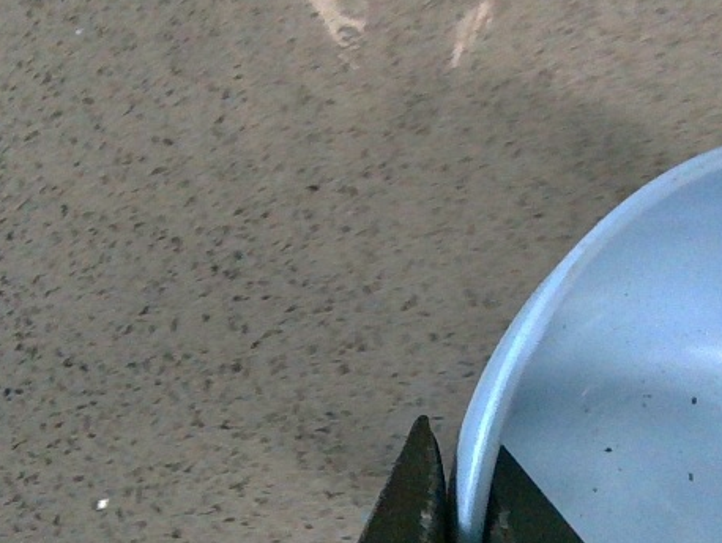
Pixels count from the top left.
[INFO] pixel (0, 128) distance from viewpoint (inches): 7.4
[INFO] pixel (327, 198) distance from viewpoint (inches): 7.4
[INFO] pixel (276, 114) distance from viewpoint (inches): 7.6
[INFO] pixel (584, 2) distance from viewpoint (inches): 8.4
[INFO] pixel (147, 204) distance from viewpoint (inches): 7.2
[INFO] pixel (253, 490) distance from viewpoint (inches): 6.4
